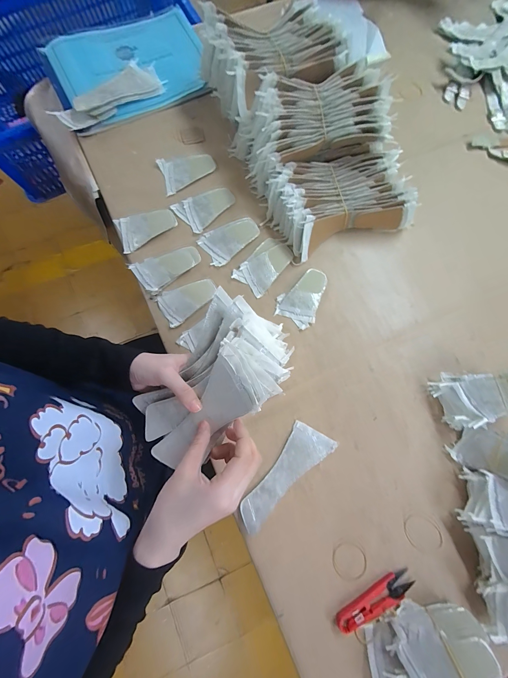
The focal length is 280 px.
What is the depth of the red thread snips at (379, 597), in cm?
36.9
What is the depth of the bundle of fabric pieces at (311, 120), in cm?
45.5
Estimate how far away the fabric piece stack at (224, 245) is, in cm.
47.0
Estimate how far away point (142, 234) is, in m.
0.47
